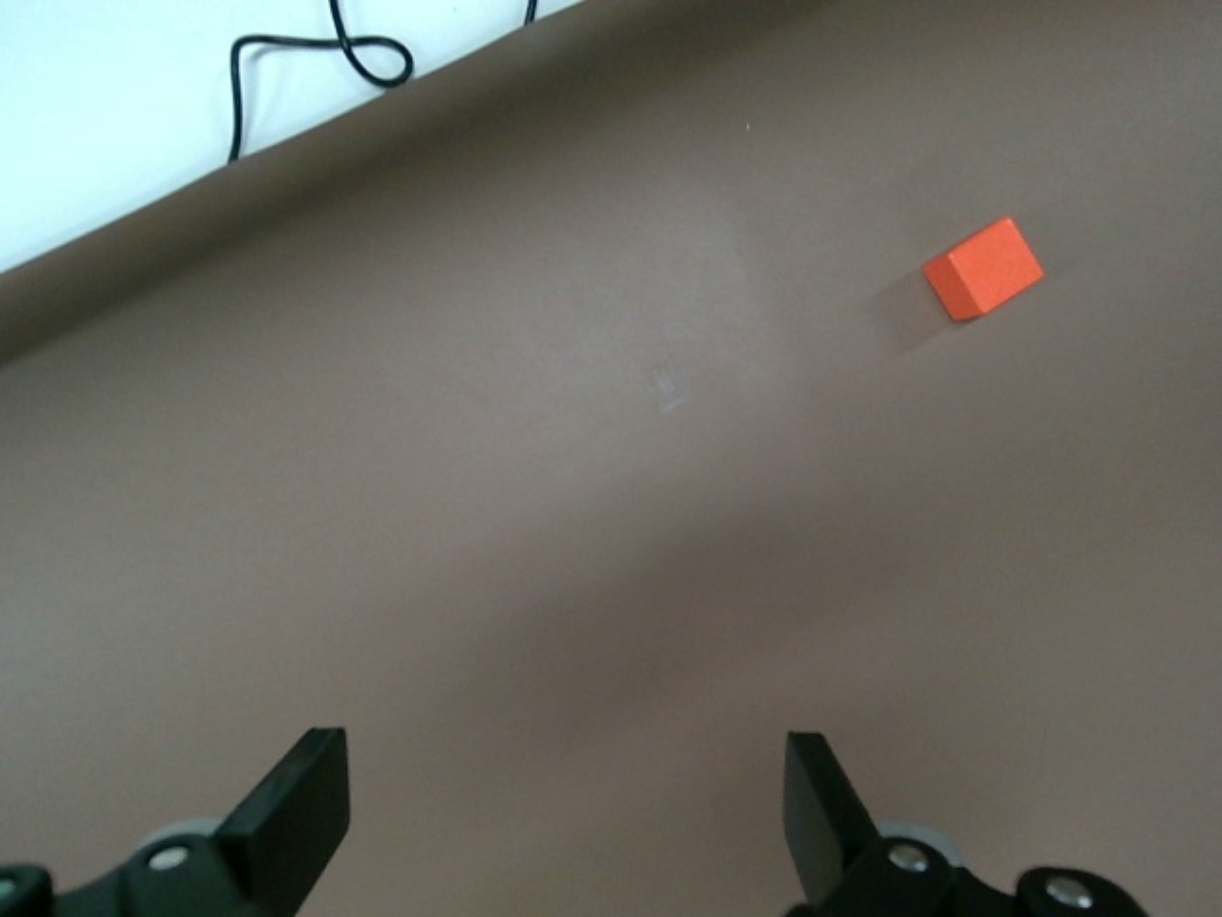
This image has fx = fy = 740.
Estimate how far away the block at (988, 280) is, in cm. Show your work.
Actual span: about 5.2 cm
Endpoints: (964, 239), (1002, 303)
Span in pixels = sqrt((1002 - 964)^2 + (303 - 239)^2) = 74 px
Depth = focal length * actual span / span in pixels = 740 * 5.2 / 74 = 52.0 cm
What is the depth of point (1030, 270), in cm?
50.8
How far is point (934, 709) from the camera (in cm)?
57.9
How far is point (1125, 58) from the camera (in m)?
0.541
